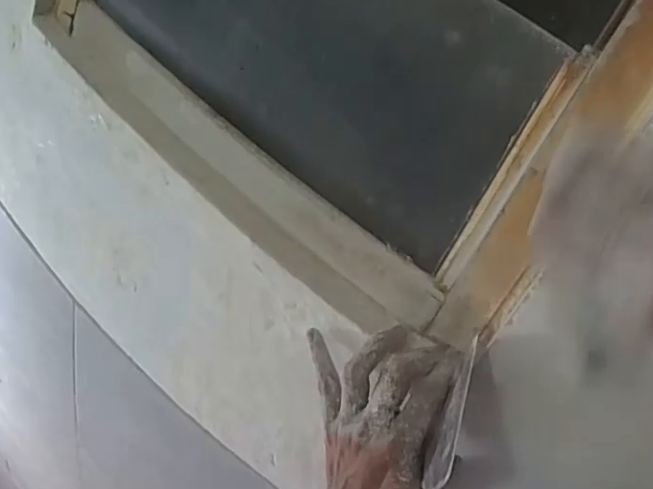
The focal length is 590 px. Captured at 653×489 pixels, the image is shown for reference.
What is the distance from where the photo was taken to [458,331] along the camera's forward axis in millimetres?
381

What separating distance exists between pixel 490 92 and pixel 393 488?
236mm

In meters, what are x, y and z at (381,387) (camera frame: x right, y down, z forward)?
(0.030, 0.085, 0.350)

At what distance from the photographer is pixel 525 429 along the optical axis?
0.35m

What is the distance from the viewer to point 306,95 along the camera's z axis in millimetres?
375

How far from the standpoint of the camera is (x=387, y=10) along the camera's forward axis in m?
0.33

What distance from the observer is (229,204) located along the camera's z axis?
1.456ft

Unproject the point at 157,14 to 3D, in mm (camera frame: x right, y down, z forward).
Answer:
(-143, -169, 429)

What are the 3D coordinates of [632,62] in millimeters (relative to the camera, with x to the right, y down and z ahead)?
(148, -91, 255)

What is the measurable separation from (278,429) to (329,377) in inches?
5.01

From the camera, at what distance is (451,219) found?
35.5 centimetres

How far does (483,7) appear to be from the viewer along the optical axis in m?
0.29

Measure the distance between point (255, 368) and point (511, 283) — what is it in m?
0.22

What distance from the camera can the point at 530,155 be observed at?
310mm

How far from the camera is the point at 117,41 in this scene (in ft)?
1.54
